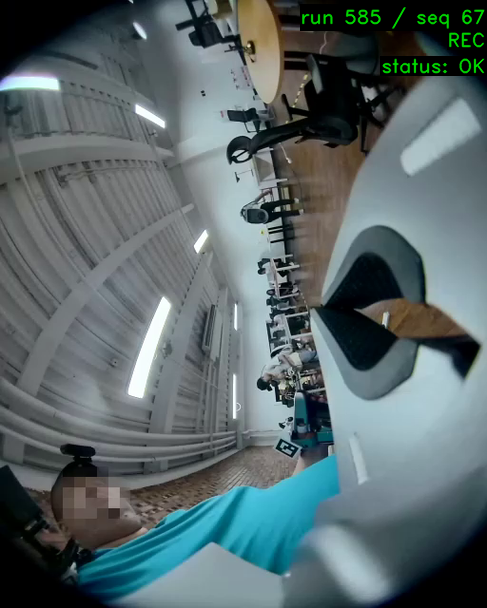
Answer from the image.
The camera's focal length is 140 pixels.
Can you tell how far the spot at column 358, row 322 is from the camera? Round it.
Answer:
approximately 9 centimeters
